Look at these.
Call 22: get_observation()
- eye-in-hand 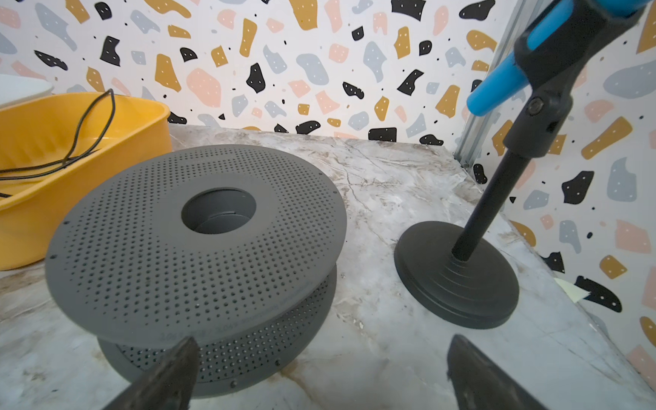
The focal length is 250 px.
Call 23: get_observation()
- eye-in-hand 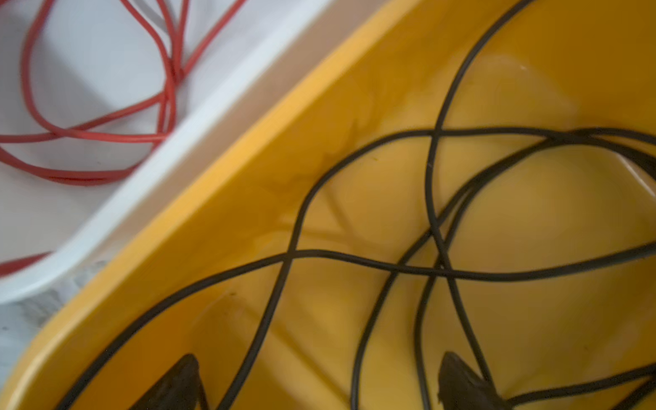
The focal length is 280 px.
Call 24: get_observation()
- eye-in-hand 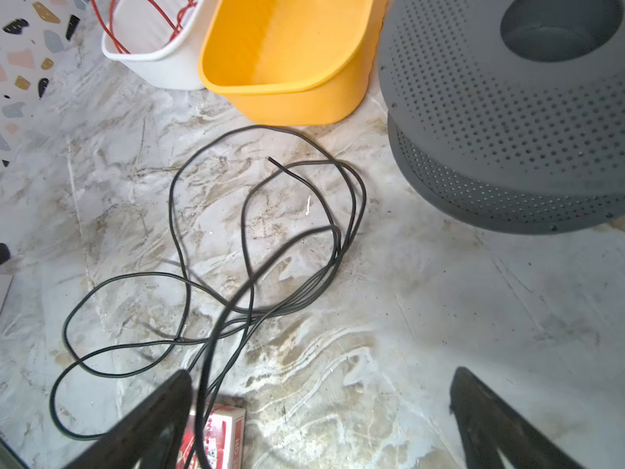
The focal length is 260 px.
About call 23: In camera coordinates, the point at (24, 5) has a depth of 5 in.
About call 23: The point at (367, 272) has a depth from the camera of 5 in.
